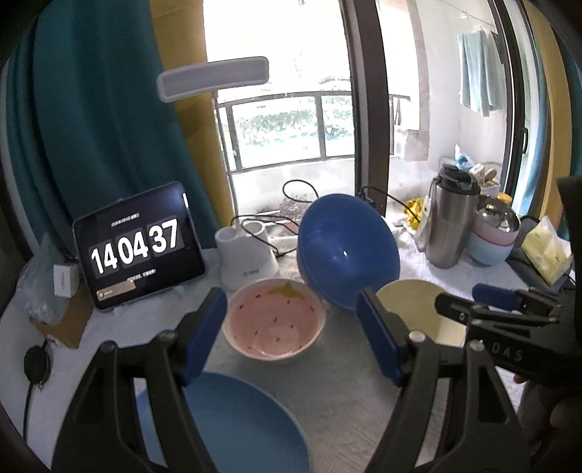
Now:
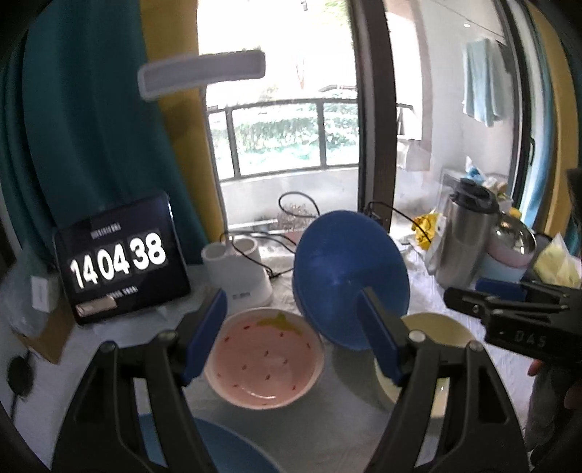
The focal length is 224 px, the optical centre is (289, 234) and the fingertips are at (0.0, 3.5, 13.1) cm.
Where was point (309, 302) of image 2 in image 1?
[312, 272]
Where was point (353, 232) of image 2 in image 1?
[348, 213]
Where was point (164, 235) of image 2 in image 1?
[180, 222]
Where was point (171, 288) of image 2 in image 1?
[188, 269]
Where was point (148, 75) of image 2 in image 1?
[166, 81]
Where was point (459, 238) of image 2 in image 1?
[445, 217]
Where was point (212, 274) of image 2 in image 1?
[224, 254]
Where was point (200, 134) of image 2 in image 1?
[212, 129]
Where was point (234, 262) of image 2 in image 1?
[245, 243]
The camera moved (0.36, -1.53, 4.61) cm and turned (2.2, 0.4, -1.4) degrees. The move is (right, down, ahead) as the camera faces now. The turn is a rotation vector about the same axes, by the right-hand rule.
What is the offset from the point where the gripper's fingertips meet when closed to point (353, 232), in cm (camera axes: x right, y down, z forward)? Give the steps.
Same point in image 1: (348, 213)
Lens distortion: small
Without the rotation = (348, 213) rotated by (-2.2, -0.4, 1.4) degrees = (347, 223)
Shift in y = 223 − 232 = -9 px, too small to triangulate
Depth by eye ≈ 27.8 cm
Right of the camera ≈ 8.2 cm
Down from the camera ≈ -0.3 cm
Offset = (right, down, depth) − fingertips = (8.2, -0.3, 27.8) − (0.0, 3.5, 13.1) = (8.2, -3.8, 14.7) cm
Between the fingers? no
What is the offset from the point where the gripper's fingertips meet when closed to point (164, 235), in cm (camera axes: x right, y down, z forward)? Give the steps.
Same point in image 1: (180, 222)
Lens distortion: too large to triangulate
Depth by eye ≈ 31.2 cm
Right of the camera ≈ -19.7 cm
Down from the camera ≈ 0.2 cm
Offset = (right, down, depth) − fingertips = (-19.7, 0.2, 31.2) − (0.0, 3.5, 13.1) = (-19.7, -3.3, 18.1) cm
Between the fingers? no
